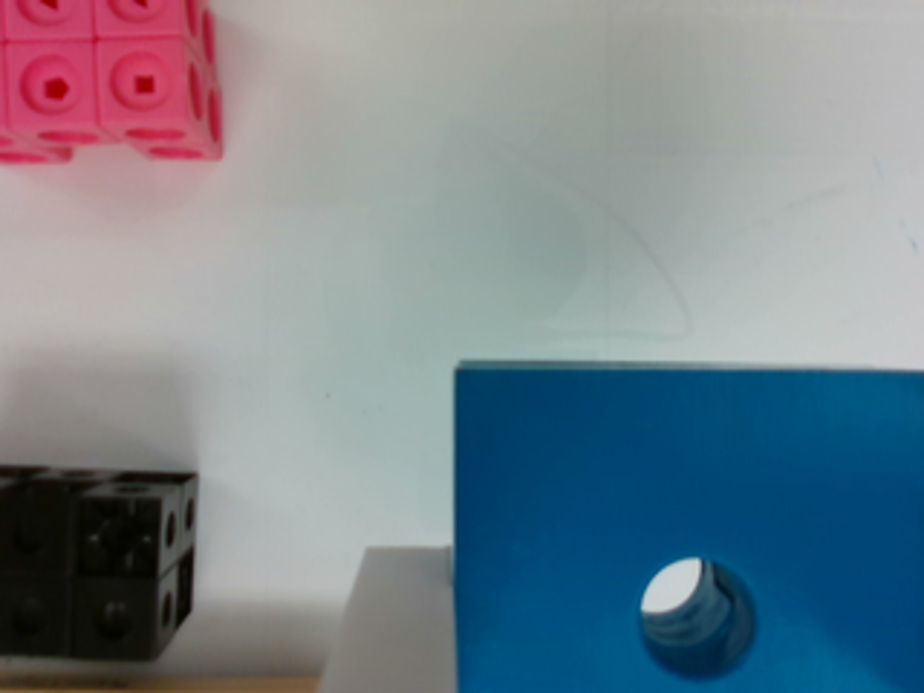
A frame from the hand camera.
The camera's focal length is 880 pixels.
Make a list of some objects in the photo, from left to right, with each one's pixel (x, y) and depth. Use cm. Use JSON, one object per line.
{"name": "black cube block", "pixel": [7, 472], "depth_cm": 23.2}
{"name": "pink cube block", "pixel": [21, 154], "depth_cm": 22.6}
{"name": "black cube block", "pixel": [36, 610], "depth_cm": 20.3}
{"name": "black cube block", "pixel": [36, 512], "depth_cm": 20.5}
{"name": "pink cube block", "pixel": [53, 90], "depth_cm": 20.3}
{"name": "black cube block", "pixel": [114, 619], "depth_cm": 20.7}
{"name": "black cube block", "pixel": [125, 529], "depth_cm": 20.7}
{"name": "pink cube block", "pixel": [157, 96], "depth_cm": 20.3}
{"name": "black cube block", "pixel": [189, 483], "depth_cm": 23.1}
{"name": "black cube block", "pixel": [189, 564], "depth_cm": 23.5}

